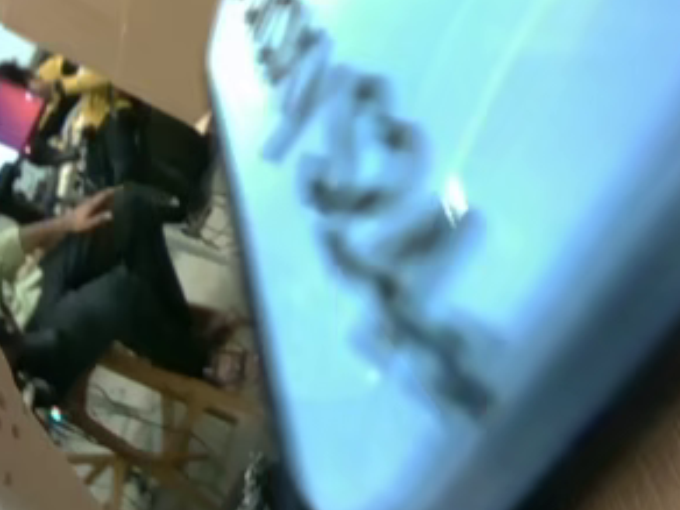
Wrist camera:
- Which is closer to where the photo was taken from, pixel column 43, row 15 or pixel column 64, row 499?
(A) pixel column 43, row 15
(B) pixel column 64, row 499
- B
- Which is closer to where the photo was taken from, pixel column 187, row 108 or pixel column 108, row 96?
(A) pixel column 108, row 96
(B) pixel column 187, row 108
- B
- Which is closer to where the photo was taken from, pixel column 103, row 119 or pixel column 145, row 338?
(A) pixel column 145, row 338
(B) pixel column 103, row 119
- A
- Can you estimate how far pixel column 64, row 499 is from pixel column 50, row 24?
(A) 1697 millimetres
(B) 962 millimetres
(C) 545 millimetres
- C
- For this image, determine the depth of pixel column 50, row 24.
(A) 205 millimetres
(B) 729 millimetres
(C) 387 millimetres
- B
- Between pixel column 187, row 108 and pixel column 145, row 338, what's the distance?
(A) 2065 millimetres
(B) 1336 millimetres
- B
